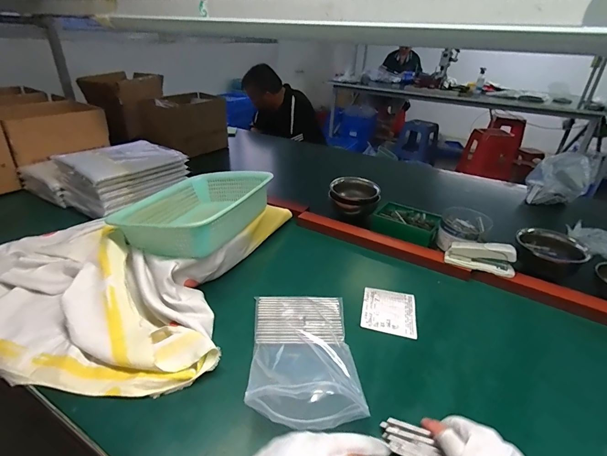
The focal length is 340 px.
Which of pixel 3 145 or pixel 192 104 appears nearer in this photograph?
pixel 3 145

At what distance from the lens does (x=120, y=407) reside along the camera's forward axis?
1.372 feet

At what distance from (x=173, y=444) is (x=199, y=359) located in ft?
0.33

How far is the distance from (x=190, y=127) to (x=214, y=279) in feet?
2.85

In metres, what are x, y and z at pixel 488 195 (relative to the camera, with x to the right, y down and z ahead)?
(0.607, -0.107, 1.102)

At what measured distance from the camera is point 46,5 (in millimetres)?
851

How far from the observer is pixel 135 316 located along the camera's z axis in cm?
50.9

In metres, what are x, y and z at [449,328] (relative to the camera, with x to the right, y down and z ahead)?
(0.243, 0.168, 0.558)

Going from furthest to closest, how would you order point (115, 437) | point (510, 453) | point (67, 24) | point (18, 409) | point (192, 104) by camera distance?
point (67, 24), point (18, 409), point (192, 104), point (115, 437), point (510, 453)

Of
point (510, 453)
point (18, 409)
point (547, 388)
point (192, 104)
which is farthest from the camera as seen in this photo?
point (18, 409)

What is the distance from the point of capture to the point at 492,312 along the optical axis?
57.5cm

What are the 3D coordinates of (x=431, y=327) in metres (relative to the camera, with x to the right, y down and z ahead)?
(0.214, 0.166, 0.562)

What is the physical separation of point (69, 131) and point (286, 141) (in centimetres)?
95.0

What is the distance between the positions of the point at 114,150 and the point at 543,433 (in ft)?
3.35

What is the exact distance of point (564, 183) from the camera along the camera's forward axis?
0.92m

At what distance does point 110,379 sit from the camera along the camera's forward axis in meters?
0.44

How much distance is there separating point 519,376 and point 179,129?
1.27 metres

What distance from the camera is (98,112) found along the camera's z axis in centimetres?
110.4

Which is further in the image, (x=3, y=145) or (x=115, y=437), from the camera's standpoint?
(x=3, y=145)

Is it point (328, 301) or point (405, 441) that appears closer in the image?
point (405, 441)

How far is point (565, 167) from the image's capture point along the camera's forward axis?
90.9 cm

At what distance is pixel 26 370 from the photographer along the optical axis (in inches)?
17.82

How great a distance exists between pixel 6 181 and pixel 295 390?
0.99 metres
